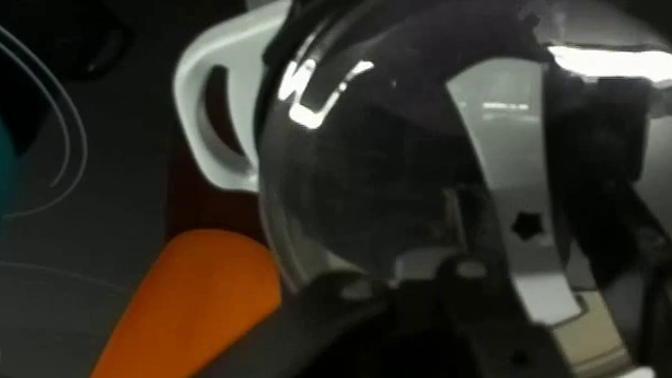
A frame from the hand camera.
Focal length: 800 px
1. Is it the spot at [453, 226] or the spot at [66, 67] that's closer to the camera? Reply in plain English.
Weighing the spot at [453, 226] against the spot at [66, 67] for camera distance, the nearer is the spot at [453, 226].
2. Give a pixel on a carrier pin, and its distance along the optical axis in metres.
This photo doesn't show any carrier pin.
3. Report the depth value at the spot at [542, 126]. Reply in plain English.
The spot at [542, 126] has a depth from the camera of 0.149 metres.
